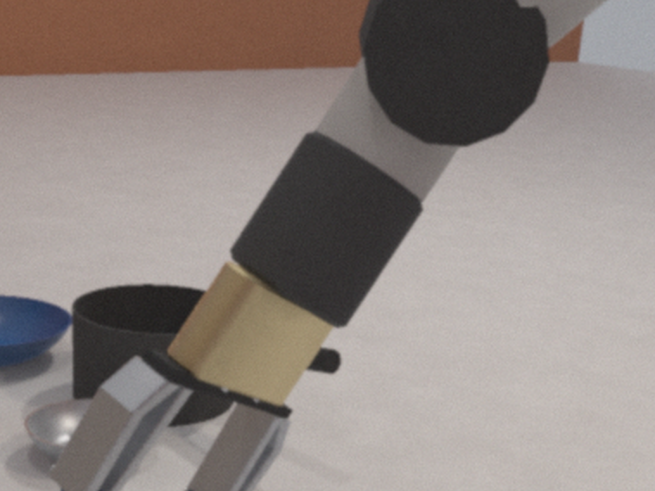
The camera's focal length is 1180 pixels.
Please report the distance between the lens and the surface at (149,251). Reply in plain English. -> By my estimate, the surface at (149,251) is 1.76m from the camera.
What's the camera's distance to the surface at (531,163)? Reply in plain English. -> Along the camera's viewing axis, the surface at (531,163) is 2.82m out.
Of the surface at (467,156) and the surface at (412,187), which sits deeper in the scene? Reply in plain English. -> Of the surface at (467,156) and the surface at (412,187), the camera is farther from the surface at (467,156).
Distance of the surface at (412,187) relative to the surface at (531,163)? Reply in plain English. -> The 3D distance between the surface at (531,163) and the surface at (412,187) comes to 2.30m.
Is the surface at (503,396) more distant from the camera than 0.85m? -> yes
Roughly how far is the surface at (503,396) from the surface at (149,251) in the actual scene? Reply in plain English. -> From the surface at (503,396) to the surface at (149,251) it is 0.68m.
